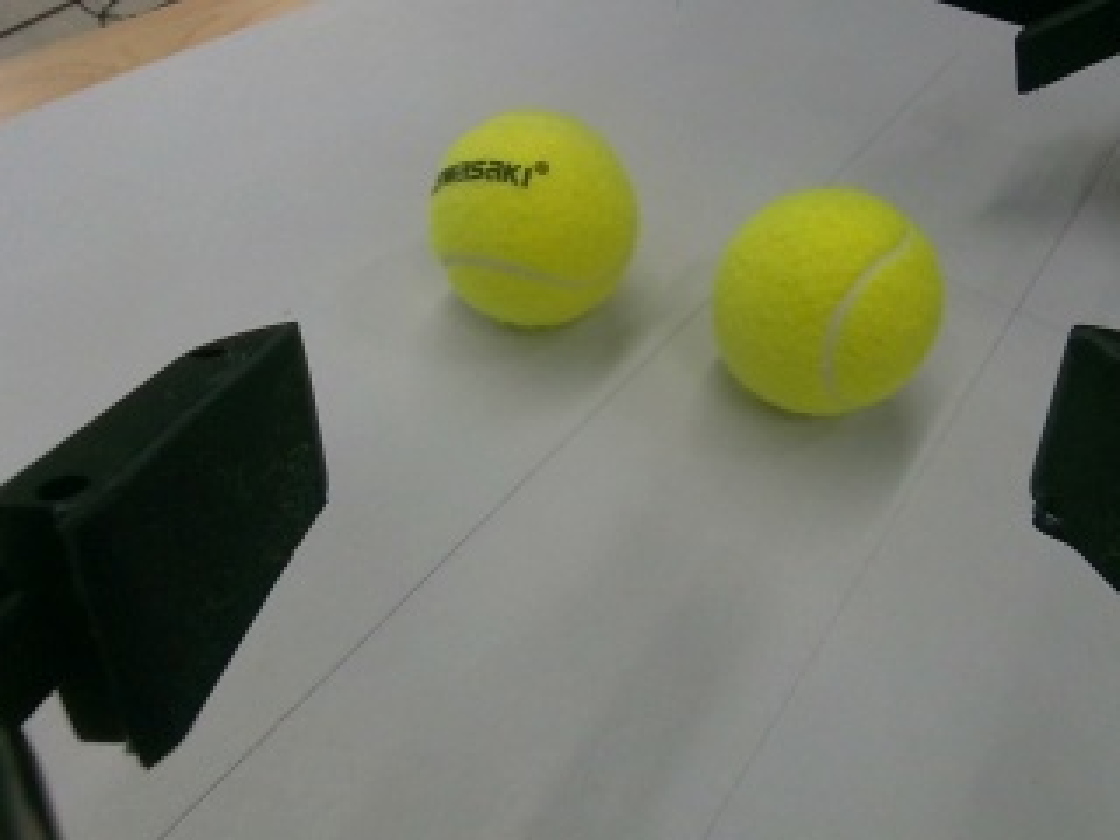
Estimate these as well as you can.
To grasp the tennis ball located at column 533, row 218, the gripper must open about 6.1 cm.
